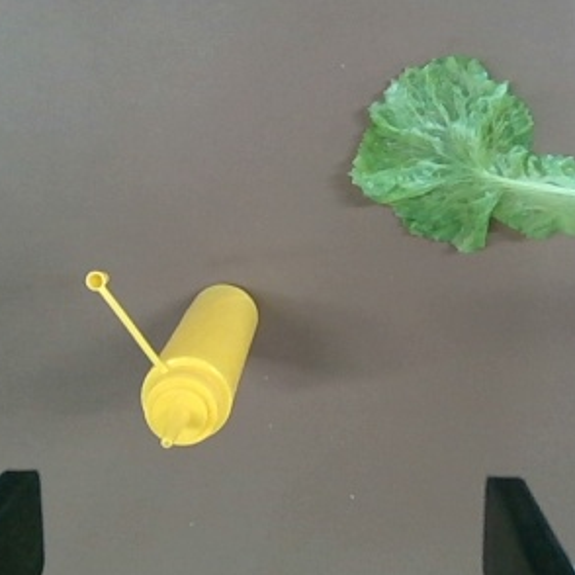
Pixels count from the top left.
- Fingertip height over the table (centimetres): 35.7
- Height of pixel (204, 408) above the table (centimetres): 15.2
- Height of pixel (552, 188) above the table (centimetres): 2.8
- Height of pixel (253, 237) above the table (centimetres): 0.0
